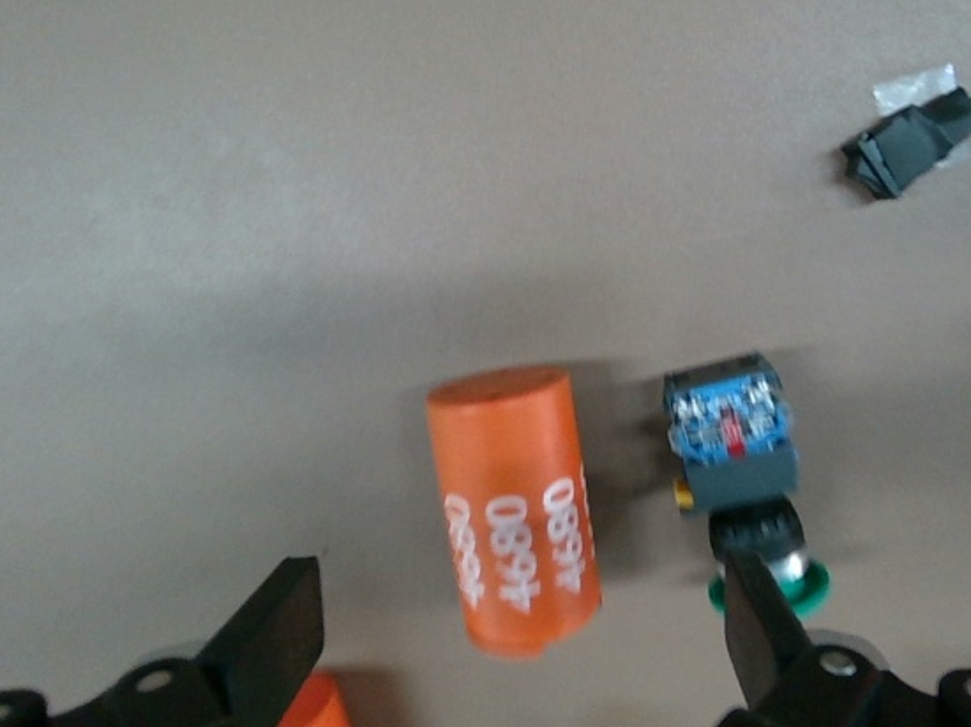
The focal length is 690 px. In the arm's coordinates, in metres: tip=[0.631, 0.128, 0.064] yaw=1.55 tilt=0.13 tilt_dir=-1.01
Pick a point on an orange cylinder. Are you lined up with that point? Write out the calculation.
Orange cylinder: pixel (504, 426)
Spot straight below the gripper: (548, 503)
Offset right in the picture ~ -0.011 m
Offset up in the picture ~ 0.024 m
Picture right, in the arm's axes = (cos(yaw), sin(yaw)) = (cos(1.55), sin(1.55)) = (0.021, 1.000)
Picture up, in the arm's axes = (-sin(yaw), cos(yaw)) = (-1.000, 0.021)
Move = offset right * picture right + offset up * picture up = -0.011 * (0.021, 1.000) + 0.024 * (-1.000, 0.021) = (-0.024, -0.010) m
New position = tip + move = (0.631, 0.128) + (-0.024, -0.010) = (0.607, 0.118) m
Length of the move = sqrt((-0.024)**2 + (-0.010)**2) = 0.026 m
Lined up (within 0.02 m)? 0.026 >= 0.02, so no
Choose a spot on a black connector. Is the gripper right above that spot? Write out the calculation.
Black connector: pixel (911, 140)
Spot straight below the gripper: (548, 503)
Offset right in the picture ~ 0.107 m
Offset up in the picture ~ 0.103 m
Picture right, in the arm's axes = (cos(yaw), sin(yaw)) = (cos(1.55), sin(1.55)) = (0.021, 1.000)
Picture up, in the arm's axes = (-sin(yaw), cos(yaw)) = (-1.000, 0.021)
Move = offset right * picture right + offset up * picture up = 0.107 * (0.021, 1.000) + 0.103 * (-1.000, 0.021) = (-0.101, 0.109) m
New position = tip + move = (0.631, 0.128) + (-0.101, 0.109) = (0.530, 0.237) m
Length of the move = sqrt((-0.101)**2 + 0.109**2) = 0.149 m
Lined up (within 0.02 m)? 0.149 >= 0.02, so no
